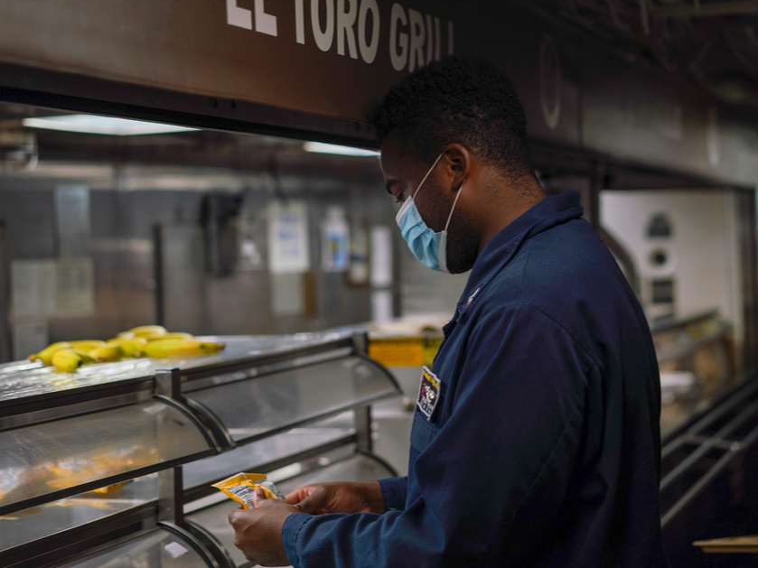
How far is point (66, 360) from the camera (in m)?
2.201
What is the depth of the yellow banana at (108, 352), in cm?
238.9
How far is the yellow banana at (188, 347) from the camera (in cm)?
248.2
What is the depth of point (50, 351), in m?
2.405
